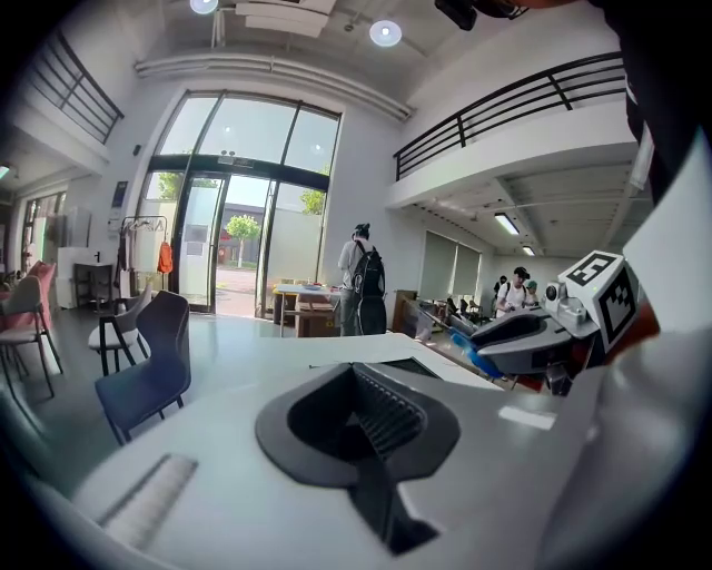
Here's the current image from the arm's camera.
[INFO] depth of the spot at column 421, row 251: 3.846 m.
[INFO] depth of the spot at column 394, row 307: 3.689 m.
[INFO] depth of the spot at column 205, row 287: 2.400 m.
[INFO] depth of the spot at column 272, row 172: 2.587 m.
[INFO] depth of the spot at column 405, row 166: 3.184 m.
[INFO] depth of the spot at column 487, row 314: 5.163 m.
